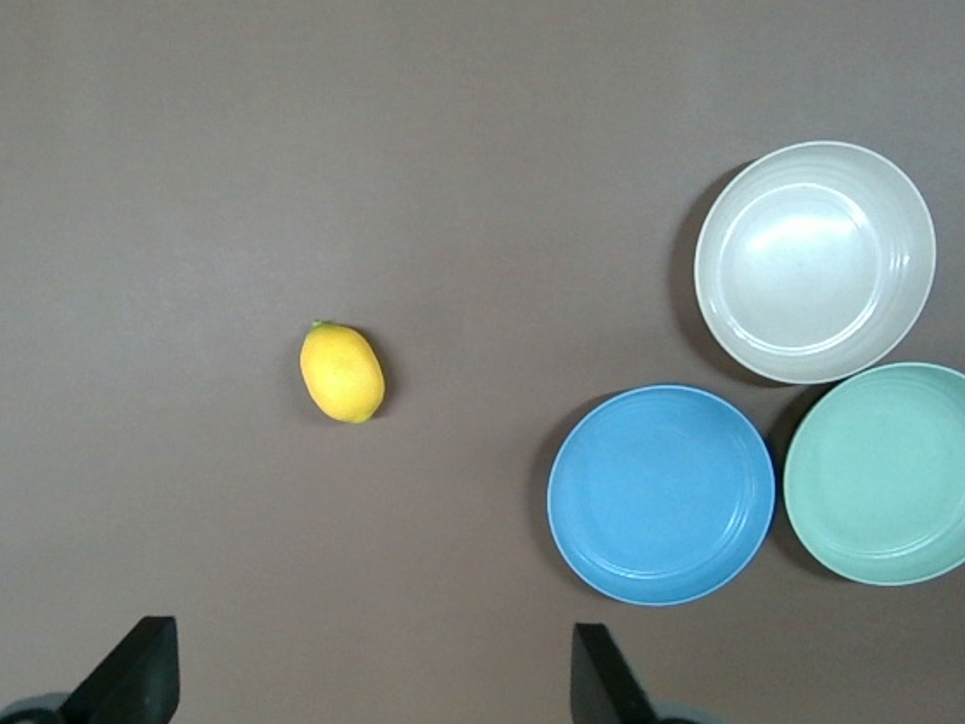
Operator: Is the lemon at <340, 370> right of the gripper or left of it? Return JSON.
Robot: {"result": "left"}
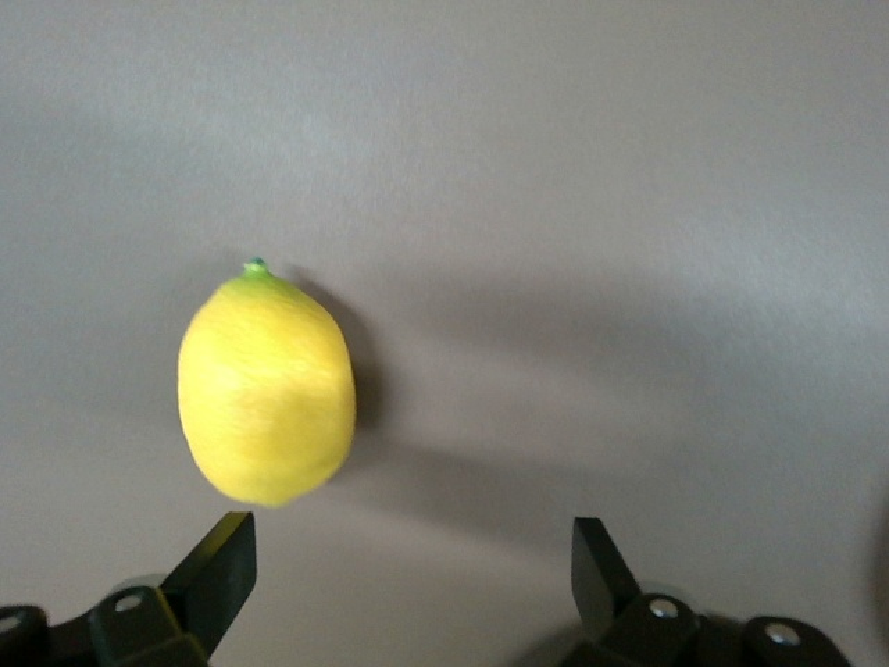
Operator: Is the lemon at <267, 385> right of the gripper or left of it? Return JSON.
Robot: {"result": "left"}
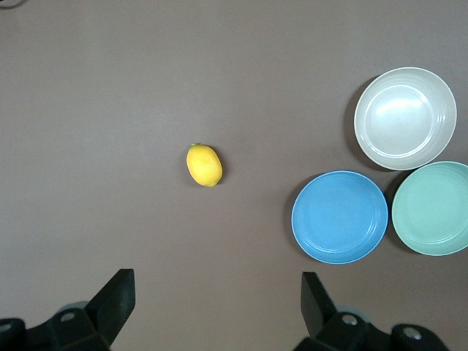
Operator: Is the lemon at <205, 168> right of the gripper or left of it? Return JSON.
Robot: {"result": "left"}
